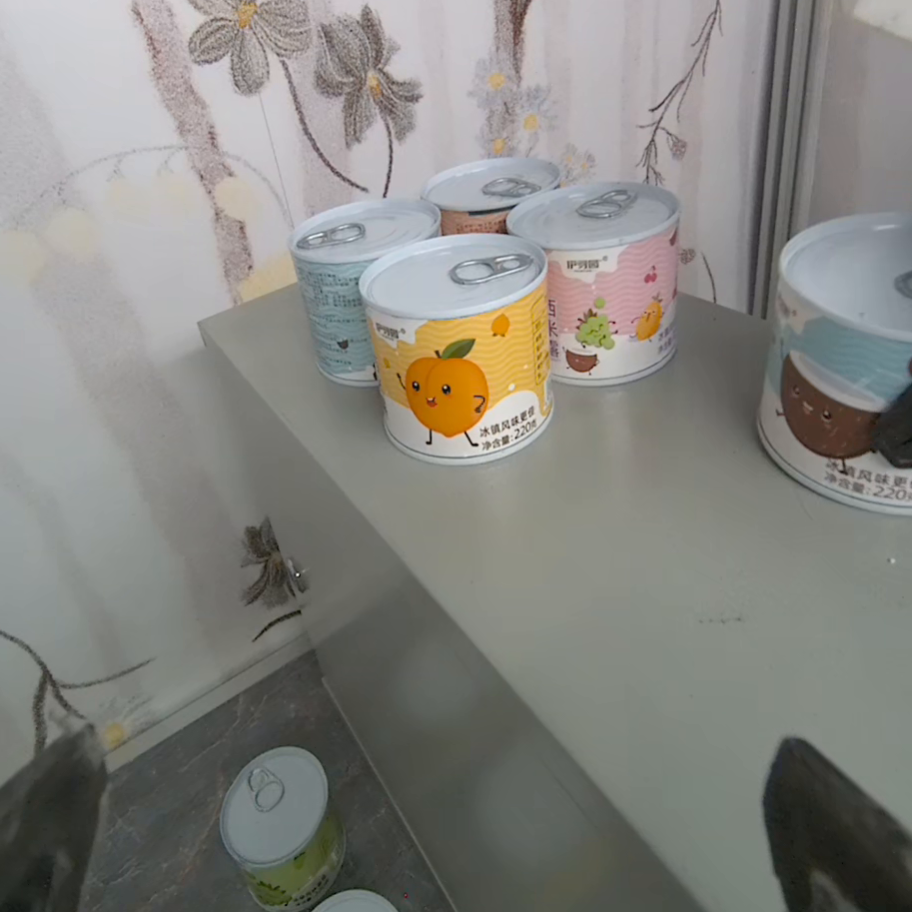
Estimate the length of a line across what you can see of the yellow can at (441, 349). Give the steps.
Actual span: about 6.7 cm
Opposite edges: (374, 352), (549, 345)
Apparent span = sqrt((549 - 374)^2 + (352 - 345)^2) = 175 px
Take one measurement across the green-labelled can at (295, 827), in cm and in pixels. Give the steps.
Actual span: about 7.5 cm
Opposite edges: (226, 849), (336, 815)
Apparent span = sqrt((336 - 226)^2 + (849 - 815)^2) = 115 px
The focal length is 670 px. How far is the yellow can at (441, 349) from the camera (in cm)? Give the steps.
Distance from the camera = focal length * actual span / apparent span = 670 * 6.7 / 175 = 25.7 cm
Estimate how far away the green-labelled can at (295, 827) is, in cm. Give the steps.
Distance from the camera = focal length * actual span / apparent span = 670 * 7.5 / 115 = 43.7 cm
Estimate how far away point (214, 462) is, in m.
0.58
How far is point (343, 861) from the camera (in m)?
0.48
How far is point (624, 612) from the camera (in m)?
0.20
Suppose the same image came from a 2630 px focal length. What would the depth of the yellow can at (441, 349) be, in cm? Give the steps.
Distance from the camera = focal length * actual span / apparent span = 2630 * 6.7 / 175 = 100.7 cm
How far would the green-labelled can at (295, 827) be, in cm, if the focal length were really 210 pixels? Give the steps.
Distance from the camera = focal length * actual span / apparent span = 210 * 7.5 / 115 = 13.7 cm
